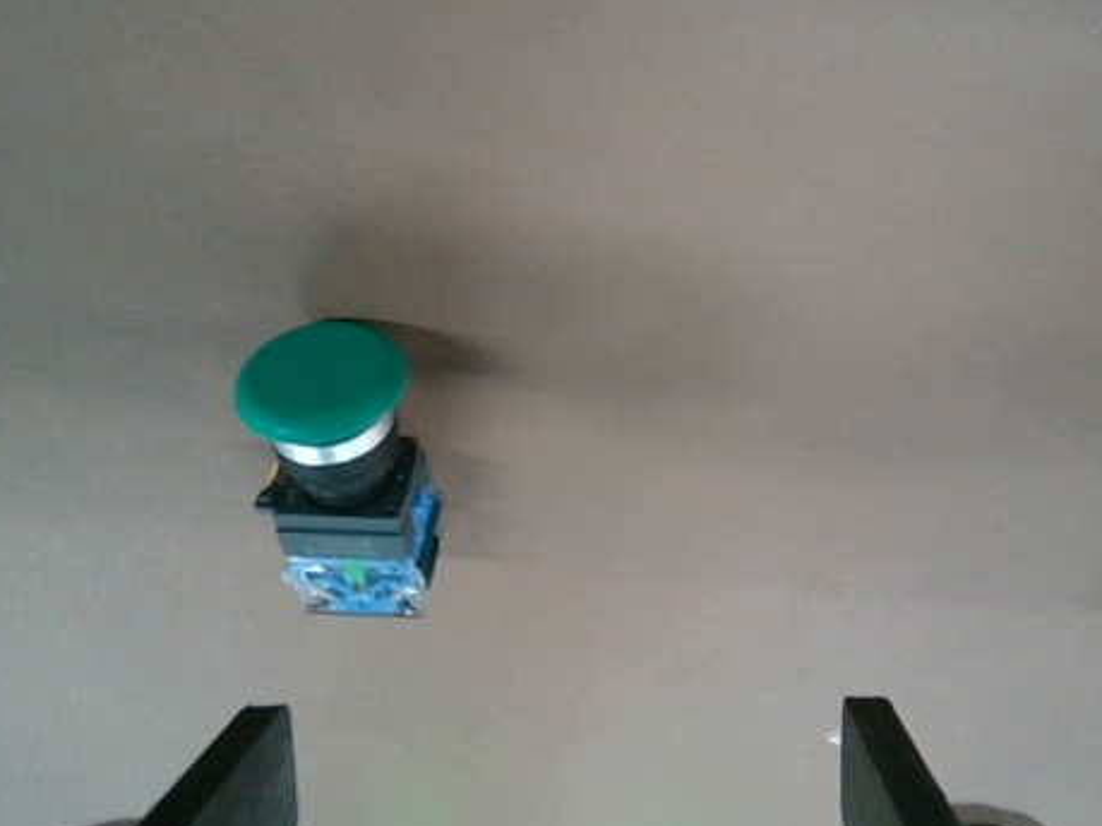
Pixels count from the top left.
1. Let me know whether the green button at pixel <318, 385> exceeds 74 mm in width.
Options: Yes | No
No
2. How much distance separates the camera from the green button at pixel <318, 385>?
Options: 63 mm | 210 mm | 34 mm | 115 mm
210 mm
